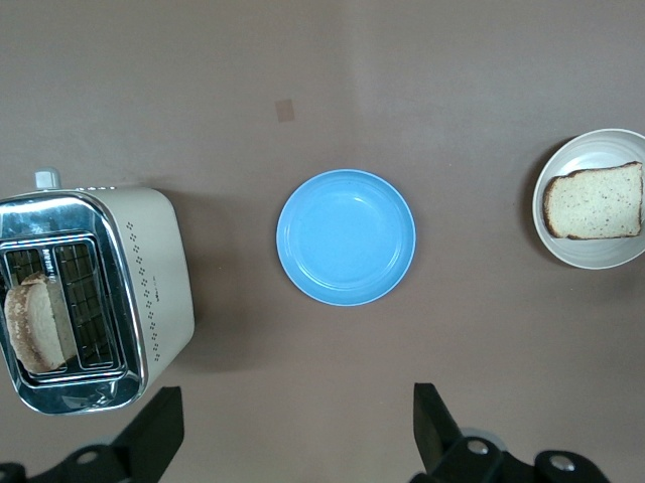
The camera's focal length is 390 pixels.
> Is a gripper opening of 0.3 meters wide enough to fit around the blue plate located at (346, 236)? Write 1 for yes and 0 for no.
1
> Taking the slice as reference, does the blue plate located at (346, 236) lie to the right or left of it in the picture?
left
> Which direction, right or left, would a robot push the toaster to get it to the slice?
right
